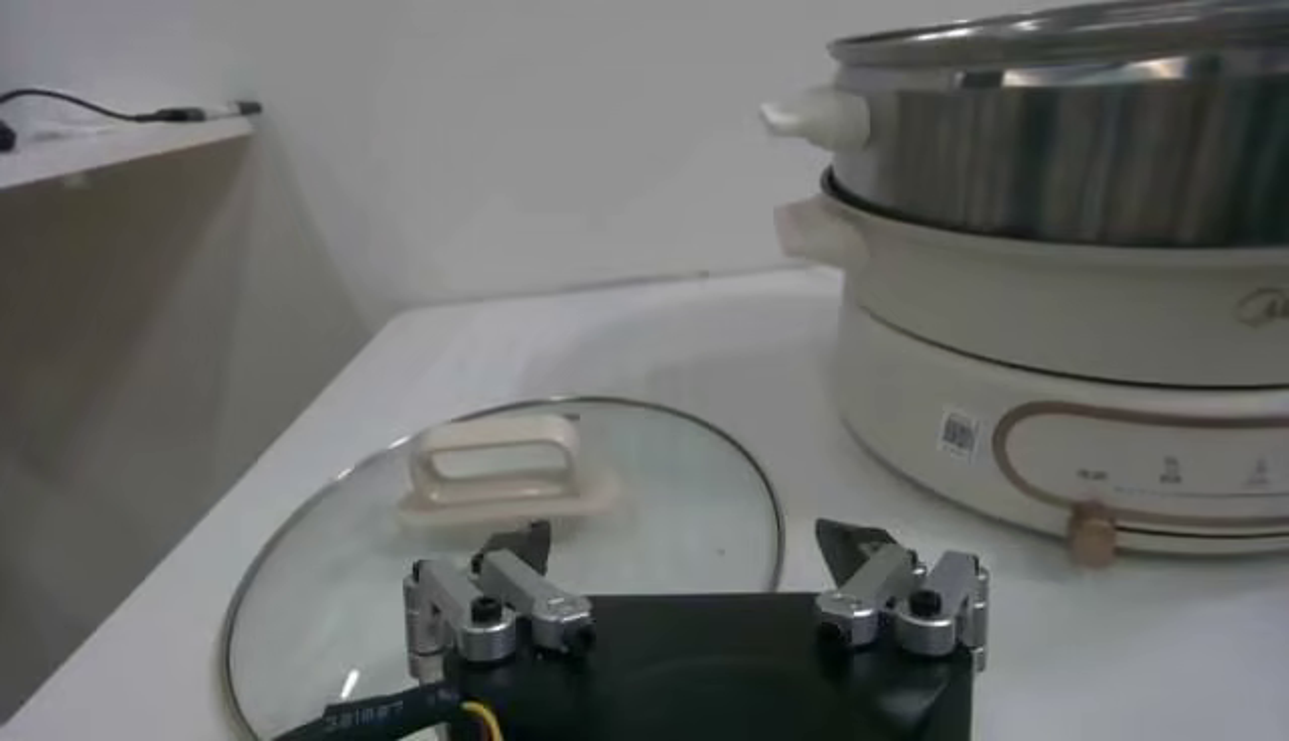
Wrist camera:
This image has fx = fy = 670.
The lid near (677, 526) lies at roughly 35 centimetres from the camera.
Judging from the image, the handle near (446, 490) is about 9 centimetres long.
The depth of the handle near (446, 490) is 36 centimetres.
